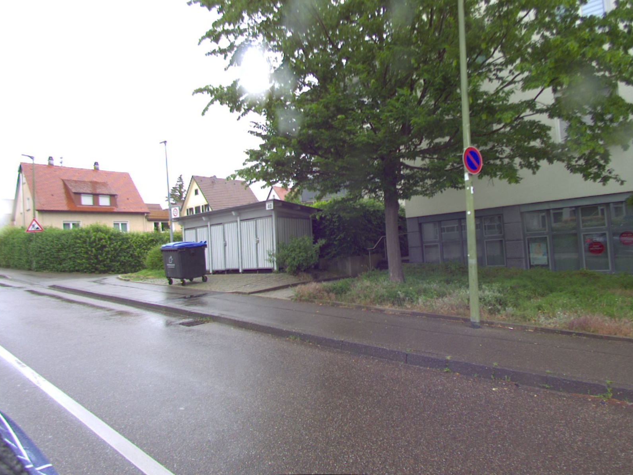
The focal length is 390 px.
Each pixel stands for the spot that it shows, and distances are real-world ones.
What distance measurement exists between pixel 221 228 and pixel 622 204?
12.0m

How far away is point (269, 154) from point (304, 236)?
4.49 m

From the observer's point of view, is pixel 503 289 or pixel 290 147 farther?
pixel 290 147

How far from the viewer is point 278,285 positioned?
1086 cm

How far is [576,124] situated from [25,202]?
47.6 metres

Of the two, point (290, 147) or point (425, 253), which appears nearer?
point (290, 147)

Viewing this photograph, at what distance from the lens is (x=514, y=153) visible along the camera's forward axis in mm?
9549

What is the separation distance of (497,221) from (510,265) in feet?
4.41

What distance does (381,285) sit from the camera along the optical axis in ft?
29.1

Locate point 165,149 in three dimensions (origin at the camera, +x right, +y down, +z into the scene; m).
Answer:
(-7.43, -4.23, 19.67)

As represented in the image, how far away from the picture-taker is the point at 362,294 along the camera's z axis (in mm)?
7879

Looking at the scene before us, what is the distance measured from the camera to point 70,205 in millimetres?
39872

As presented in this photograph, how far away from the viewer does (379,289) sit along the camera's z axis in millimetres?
8317

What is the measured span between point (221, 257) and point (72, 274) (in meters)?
11.6

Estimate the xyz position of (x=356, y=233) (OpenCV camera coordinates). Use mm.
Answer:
(1380, -122, 13543)

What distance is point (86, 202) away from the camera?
40833 millimetres

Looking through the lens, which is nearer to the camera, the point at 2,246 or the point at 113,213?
the point at 2,246

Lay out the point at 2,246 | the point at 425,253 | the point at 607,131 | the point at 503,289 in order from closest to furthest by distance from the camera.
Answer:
the point at 607,131
the point at 503,289
the point at 425,253
the point at 2,246

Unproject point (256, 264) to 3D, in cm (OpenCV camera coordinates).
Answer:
(-198, 86, 1311)

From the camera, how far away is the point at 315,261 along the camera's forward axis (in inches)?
470

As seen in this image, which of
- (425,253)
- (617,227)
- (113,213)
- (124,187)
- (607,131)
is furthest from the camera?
(124,187)

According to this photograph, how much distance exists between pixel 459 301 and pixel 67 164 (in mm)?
49530

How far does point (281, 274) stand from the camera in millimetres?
12238
